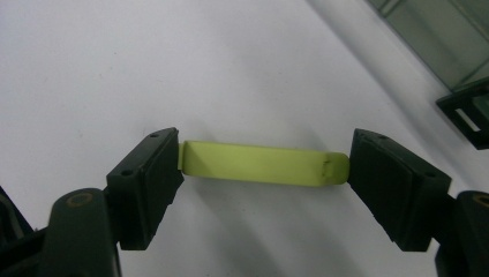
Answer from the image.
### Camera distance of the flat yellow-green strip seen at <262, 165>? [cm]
8.7 cm

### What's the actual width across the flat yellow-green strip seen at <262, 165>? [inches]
0.5 in

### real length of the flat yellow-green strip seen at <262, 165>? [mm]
62 mm

